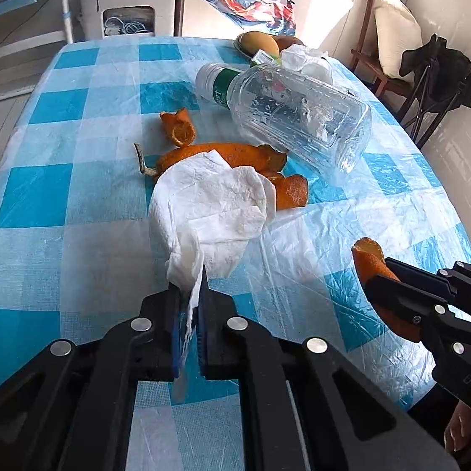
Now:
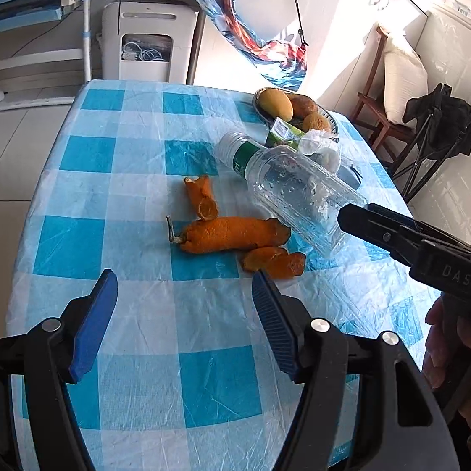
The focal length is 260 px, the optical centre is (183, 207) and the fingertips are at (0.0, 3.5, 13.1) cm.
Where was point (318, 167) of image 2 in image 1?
[306, 77]
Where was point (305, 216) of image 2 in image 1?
[298, 128]
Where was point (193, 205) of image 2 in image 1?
[168, 136]
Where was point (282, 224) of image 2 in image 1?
[276, 151]
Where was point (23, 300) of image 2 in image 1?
out of view
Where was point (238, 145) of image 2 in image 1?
[215, 73]
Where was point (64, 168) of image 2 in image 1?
[33, 122]
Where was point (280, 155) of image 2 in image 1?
[262, 71]
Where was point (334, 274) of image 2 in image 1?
[345, 207]
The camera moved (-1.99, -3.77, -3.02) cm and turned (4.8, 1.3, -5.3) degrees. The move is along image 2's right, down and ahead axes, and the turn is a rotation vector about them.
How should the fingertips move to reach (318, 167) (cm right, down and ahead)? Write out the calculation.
Same point in image 1: (306, 77)
Lens distortion: too large to triangulate
Depth ≈ 19.0 cm
Right of the camera ≈ 11.0 cm
Down from the camera ≈ -3.3 cm
From the fingertips = (right, down, depth) − fingertips = (11.0, -3.3, 19.0) − (0.0, 3.5, 13.1) = (11.0, -6.8, 5.9) cm
Between the fingers? no
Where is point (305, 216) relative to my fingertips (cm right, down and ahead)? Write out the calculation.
Same point in image 1: (298, 128)
Lens distortion: too large to triangulate
Depth ≈ 18.8 cm
Right of the camera ≈ 9.6 cm
Down from the camera ≈ 0.7 cm
From the fingertips = (right, down, depth) − fingertips = (9.6, 0.7, 18.8) − (0.0, 3.5, 13.1) = (9.6, -2.8, 5.7) cm
Between the fingers? no
